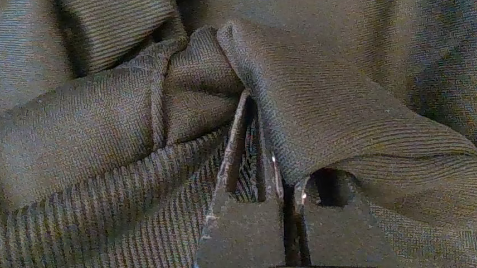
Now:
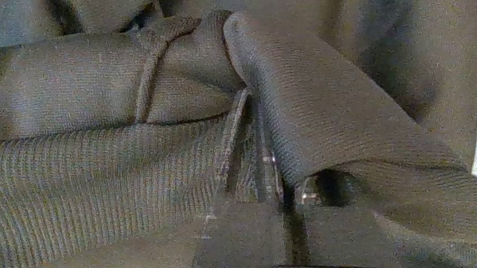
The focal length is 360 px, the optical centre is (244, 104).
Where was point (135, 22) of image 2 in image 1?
[153, 37]
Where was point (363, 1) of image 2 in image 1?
[420, 17]
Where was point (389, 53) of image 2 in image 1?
[452, 79]
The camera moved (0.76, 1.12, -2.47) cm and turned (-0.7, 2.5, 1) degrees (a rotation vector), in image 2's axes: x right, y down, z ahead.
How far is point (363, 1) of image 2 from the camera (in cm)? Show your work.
In image 1: (420, 17)
Lens distortion: small
Corrected for the turn = (420, 17) rotated by (0.7, -2.5, -1) degrees = (400, 11)
Shift in x = 400 − 363 = 37 px
Pixels from centre = 400 − 244 = 156 px
Depth = (focal length × move right − pixels from centre × move ahead) ÷ shift = (360 × 0.76 − 156 × (-2.47)) ÷ 37 = (273.6 − (-385.32)) ÷ 37 = 658.92 ÷ 37 = 17.8 cm
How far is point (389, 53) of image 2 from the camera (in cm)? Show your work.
In image 1: (452, 79)
Lens distortion: small
Corrected for the turn = (452, 79) rotated by (0.7, -2.5, -1) degrees = (431, 72)
Shift in x = 431 − 389 = 42 px
Pixels from centre = 431 − 244 = 187 px
Depth = (focal length × move right − pixels from centre × move ahead) ÷ shift = (360 × 0.76 − 187 × (-2.47)) ÷ 42 = (273.6 − (-461.89)) ÷ 42 = 735.49 ÷ 42 = 17.5 cm
